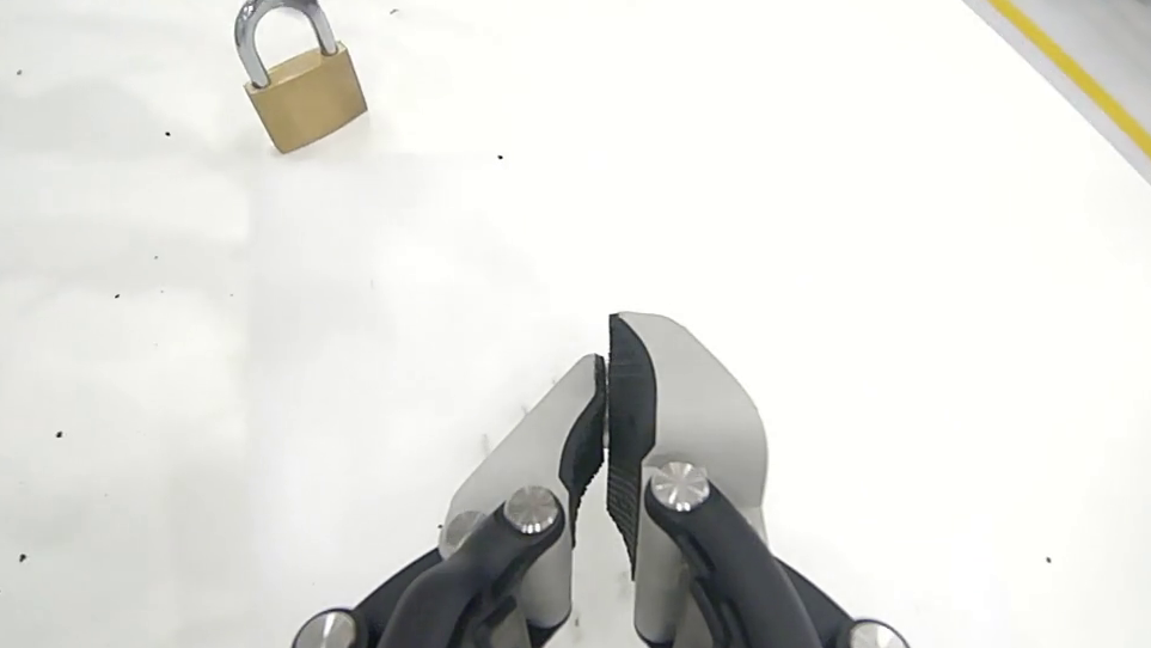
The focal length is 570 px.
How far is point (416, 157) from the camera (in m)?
0.25
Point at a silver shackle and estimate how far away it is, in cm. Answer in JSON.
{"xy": [322, 26], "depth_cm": 22.4}
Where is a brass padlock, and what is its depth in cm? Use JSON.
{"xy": [306, 97], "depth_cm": 23.5}
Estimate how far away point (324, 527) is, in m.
0.17
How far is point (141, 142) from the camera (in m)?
0.25
